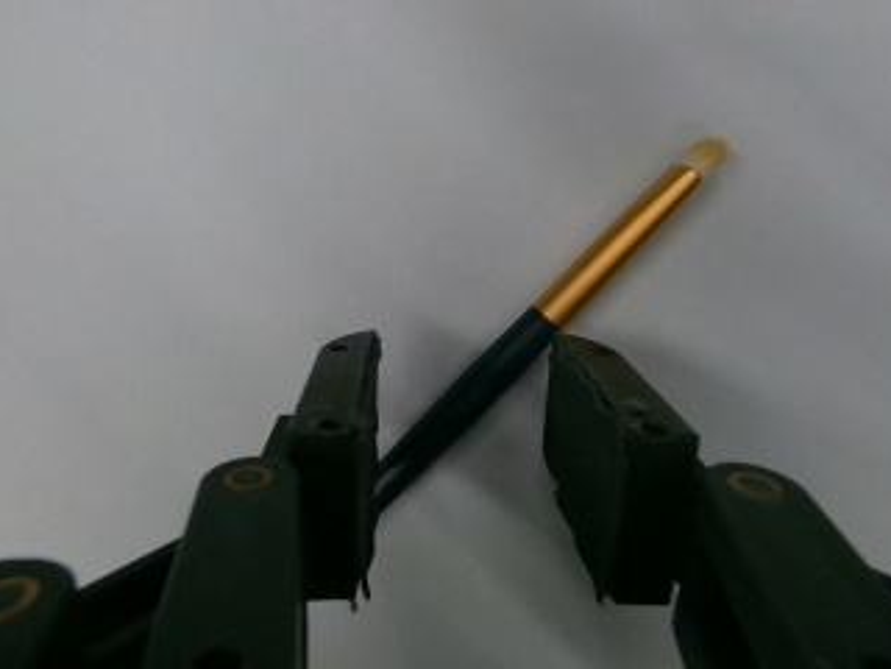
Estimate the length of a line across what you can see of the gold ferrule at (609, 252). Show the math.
Actual size ≈ 3.5 cm
Opposite edges: (547, 317), (690, 168)
Size in the image = sqrt((690 - 547)^2 + (317 - 168)^2) = 207 px
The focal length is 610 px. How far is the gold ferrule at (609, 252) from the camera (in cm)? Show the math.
Depth = focal length * actual size / size in the image = 610 * 3.5 / 207 = 10.3 cm
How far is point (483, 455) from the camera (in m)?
0.115
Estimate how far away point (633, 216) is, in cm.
10.4
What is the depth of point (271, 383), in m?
0.120
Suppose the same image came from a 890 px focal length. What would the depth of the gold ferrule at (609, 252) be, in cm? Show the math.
Depth = focal length * actual size / size in the image = 890 * 3.5 / 207 = 15.0 cm
